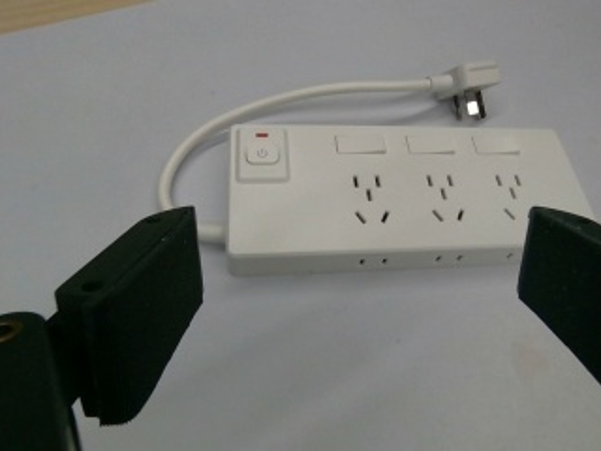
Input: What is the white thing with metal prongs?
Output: It is an electrical plug.
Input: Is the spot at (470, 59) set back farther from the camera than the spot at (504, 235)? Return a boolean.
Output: True
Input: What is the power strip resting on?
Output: A pale, plain surface
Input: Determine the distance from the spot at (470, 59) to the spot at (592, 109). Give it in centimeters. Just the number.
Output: 10.4
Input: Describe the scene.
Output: A white power strip with three outlets on top and several switches lies on a pale surface. Its cord curves around behind it and ends in a plug with metal prongs. Dark gripper fingers reach in from the left and right edges.
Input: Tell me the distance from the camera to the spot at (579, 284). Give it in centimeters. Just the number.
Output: 7.9
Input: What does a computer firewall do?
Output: Filters network traffic
